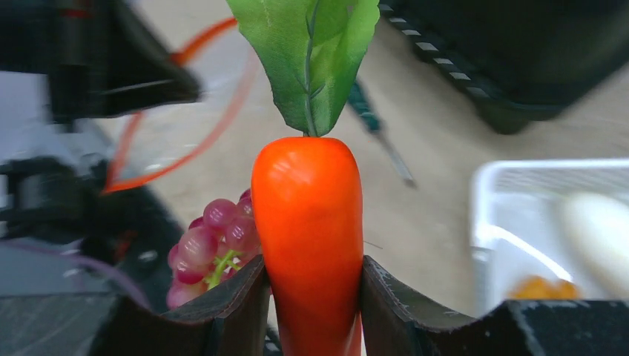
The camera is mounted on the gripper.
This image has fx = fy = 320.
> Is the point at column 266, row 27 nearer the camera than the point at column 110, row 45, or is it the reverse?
The point at column 266, row 27
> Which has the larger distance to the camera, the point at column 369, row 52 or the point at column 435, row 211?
The point at column 369, row 52
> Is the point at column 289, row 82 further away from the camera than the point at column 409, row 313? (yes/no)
Yes
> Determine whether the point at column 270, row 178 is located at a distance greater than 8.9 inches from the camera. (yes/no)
No
